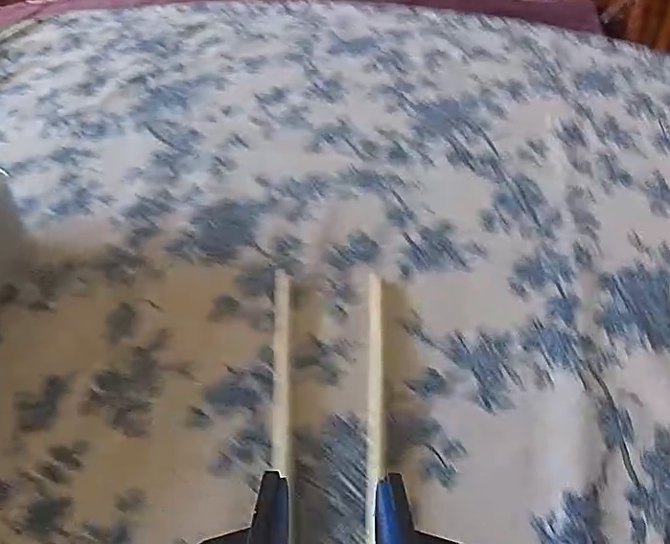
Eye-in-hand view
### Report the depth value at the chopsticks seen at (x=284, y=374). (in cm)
24.9 cm.

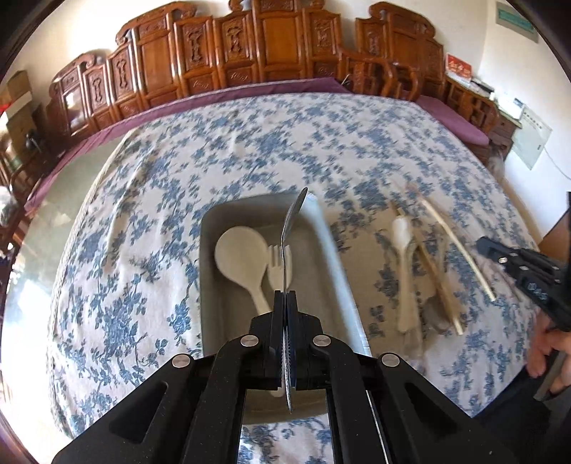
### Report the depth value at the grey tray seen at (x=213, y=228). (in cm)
22.6 cm.

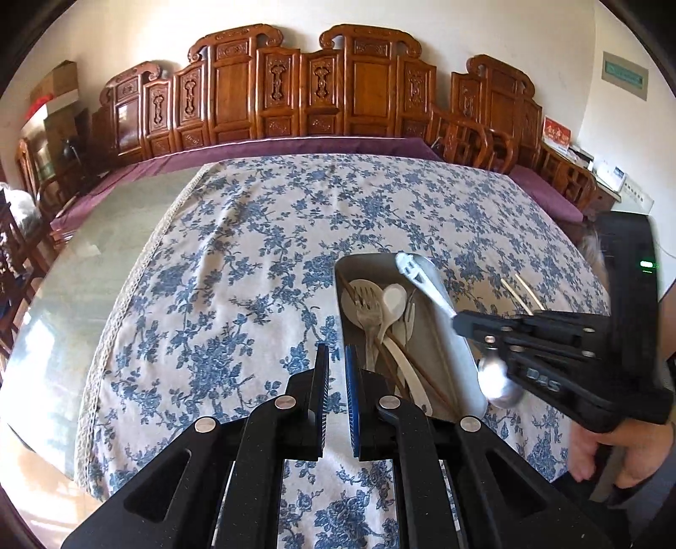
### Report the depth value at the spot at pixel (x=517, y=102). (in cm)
99.4 cm.

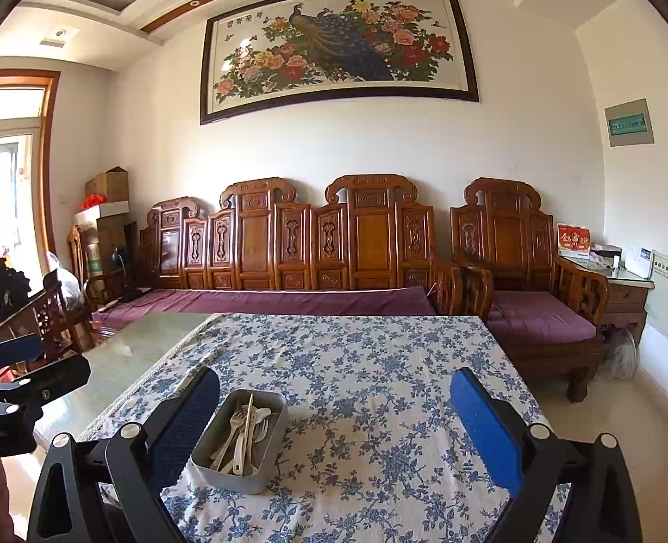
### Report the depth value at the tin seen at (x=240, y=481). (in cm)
31.7 cm.

